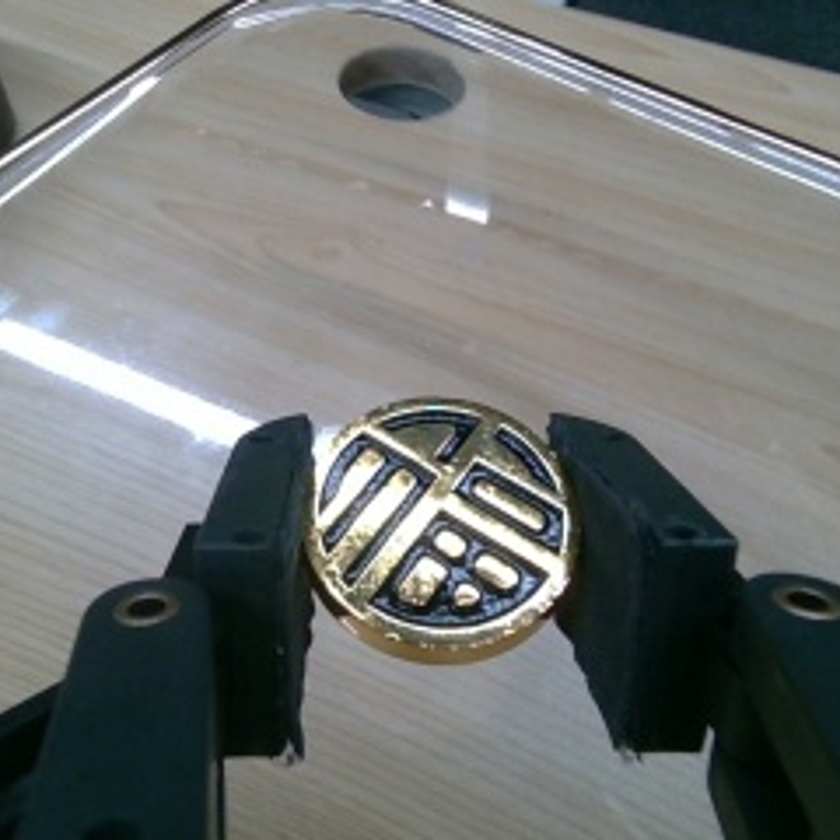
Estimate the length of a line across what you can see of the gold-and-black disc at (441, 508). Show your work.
Real size ≈ 3.2 cm
Opposite edges: (441, 400), (441, 659)
Size in pixels = 659 − 400 = 259 px
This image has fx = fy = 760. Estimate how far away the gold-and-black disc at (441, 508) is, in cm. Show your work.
Distance from the camera = focal length × real size ÷ size in pixels = 760 × 3.2 ÷ 259 = 9.4 cm
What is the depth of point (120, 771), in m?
0.05
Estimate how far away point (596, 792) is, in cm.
16.1
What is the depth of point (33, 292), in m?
0.23
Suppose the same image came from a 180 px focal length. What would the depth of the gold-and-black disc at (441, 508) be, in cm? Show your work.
Distance from the camera = focal length × real size ÷ size in pixels = 180 × 3.2 ÷ 259 = 2.2 cm
